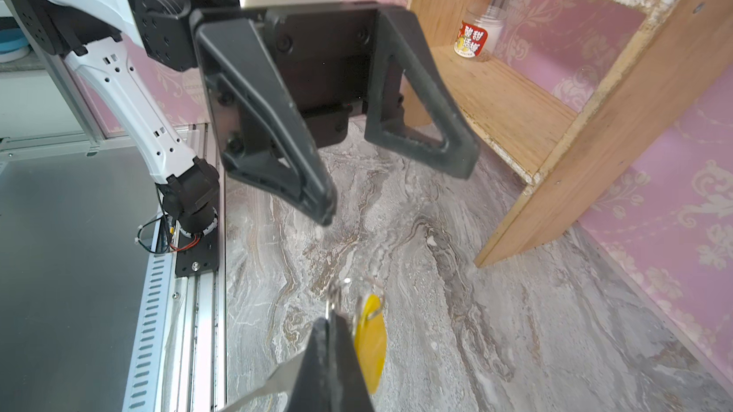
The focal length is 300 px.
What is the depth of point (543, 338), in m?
0.470
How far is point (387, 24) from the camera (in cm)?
13.9
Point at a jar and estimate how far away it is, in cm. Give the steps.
Position in the image: (480, 32)
Opposite edges: (461, 25), (499, 38)
Size in pixels = √((499 - 461)² + (38 - 25)²) = 40 px
Physical size ≈ 8.1 cm
Depth = focal length × physical size / size in pixels = 300 × 8.1 / 40 = 60.8 cm
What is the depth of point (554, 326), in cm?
48.3
